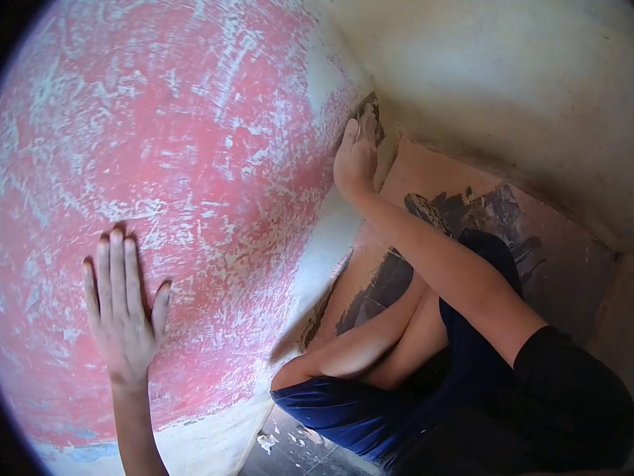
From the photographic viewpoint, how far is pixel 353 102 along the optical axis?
0.38 meters

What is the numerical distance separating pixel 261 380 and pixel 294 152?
0.56m

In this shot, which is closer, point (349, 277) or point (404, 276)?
point (404, 276)

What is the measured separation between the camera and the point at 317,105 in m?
0.32

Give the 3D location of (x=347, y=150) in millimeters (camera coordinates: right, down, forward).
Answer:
(46, -138, 364)

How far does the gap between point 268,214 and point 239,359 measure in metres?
0.32

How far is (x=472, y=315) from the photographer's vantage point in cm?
27.4

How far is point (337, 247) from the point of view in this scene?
57.1 cm

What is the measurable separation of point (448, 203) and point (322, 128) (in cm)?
36.4

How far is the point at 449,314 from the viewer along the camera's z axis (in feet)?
1.21

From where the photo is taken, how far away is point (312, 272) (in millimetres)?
531

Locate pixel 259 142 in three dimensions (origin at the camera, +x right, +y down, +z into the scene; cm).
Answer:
(-7.4, -12.0, 28.6)

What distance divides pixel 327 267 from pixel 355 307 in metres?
0.14

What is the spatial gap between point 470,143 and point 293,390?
64.8cm

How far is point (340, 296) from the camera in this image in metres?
0.64

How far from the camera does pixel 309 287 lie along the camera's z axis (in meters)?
0.55

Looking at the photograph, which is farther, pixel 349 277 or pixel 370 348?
pixel 349 277

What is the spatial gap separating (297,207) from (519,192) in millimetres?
510

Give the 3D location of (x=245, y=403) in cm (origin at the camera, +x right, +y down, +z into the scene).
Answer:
(-21.1, 45.4, 54.4)

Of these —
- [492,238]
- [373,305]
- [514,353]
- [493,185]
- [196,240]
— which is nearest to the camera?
[514,353]

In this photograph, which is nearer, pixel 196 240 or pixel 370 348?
pixel 196 240

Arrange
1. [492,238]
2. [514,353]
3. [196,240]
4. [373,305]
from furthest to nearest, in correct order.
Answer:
[373,305] → [492,238] → [196,240] → [514,353]

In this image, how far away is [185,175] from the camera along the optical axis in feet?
0.76
